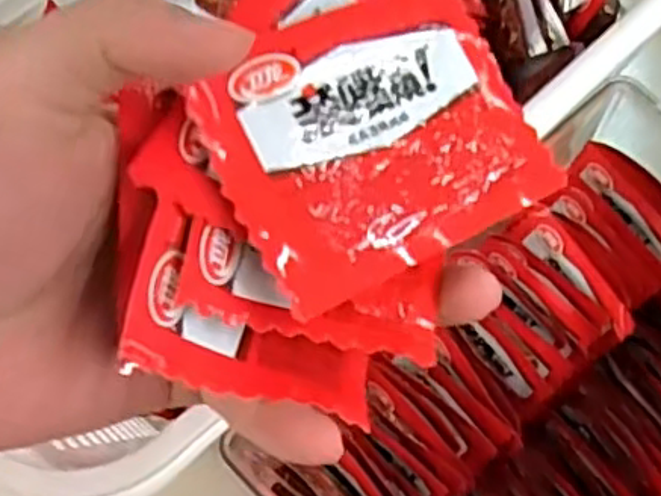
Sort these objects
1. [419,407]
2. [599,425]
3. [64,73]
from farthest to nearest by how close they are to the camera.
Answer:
[599,425], [419,407], [64,73]

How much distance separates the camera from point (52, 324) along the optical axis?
0.648ft

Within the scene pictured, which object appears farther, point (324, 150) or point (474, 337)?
point (474, 337)

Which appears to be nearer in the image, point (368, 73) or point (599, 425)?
point (368, 73)

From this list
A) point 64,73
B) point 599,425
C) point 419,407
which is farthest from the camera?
point 599,425

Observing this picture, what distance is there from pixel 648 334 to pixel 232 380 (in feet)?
1.048

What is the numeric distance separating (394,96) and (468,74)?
0.019m

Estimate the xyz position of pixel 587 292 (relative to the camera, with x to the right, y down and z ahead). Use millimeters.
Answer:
(121, 21, 405)

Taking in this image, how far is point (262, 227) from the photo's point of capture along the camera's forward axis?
0.183m

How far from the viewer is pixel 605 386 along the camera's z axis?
440 mm

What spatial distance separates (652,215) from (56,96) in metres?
0.313

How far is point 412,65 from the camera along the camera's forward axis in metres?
0.202

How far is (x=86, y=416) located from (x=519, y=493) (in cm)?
26.7

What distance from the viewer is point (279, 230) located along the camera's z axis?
18.3cm

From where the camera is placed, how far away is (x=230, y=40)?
16.7cm

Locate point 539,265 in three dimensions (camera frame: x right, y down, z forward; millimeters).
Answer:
(100, 8, 413)

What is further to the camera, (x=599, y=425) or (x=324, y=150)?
(x=599, y=425)

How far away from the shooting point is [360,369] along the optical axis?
0.206 m

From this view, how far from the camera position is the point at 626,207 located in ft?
1.353

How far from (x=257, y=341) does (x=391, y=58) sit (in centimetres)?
7.1

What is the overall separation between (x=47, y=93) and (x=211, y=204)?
40 millimetres

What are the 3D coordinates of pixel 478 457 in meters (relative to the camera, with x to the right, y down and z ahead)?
(0.066, 0.093, 0.384)

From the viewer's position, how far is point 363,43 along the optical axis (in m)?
0.199
